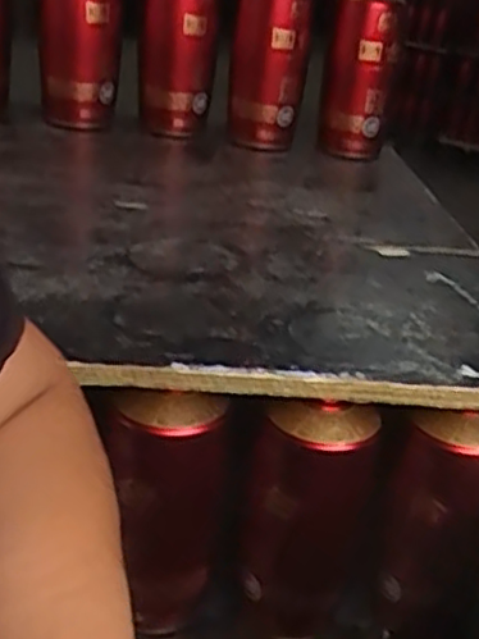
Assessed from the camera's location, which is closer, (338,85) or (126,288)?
(126,288)

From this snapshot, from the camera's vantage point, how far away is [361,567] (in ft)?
1.834

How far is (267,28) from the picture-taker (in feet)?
2.984

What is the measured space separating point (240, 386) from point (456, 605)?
10.08 inches

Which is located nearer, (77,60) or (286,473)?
(286,473)

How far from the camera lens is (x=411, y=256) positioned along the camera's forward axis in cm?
66.2

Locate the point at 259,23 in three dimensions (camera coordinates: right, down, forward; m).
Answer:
(0.022, -0.321, 0.907)

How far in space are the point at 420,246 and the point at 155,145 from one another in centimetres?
37.6

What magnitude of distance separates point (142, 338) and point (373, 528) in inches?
8.11

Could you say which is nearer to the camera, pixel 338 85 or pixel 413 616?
pixel 413 616

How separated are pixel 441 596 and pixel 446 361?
7.28 inches

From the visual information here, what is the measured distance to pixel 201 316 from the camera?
514 mm

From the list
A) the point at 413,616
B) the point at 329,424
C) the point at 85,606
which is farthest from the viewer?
the point at 413,616

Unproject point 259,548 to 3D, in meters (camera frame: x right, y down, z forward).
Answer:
(0.013, 0.153, 0.548)

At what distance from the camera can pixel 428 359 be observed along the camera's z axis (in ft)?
1.635

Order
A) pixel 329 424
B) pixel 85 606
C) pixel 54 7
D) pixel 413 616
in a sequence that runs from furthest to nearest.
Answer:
pixel 54 7, pixel 413 616, pixel 329 424, pixel 85 606

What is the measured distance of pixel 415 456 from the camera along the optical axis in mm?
525

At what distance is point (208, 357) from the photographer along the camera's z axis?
0.471 meters

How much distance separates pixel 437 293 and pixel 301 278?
10.2 cm

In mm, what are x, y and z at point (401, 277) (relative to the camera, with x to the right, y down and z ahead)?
(124, -32, 625)

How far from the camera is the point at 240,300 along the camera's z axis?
1.819 ft

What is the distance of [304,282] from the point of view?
1.912 feet

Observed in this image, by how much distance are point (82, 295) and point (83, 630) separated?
275mm
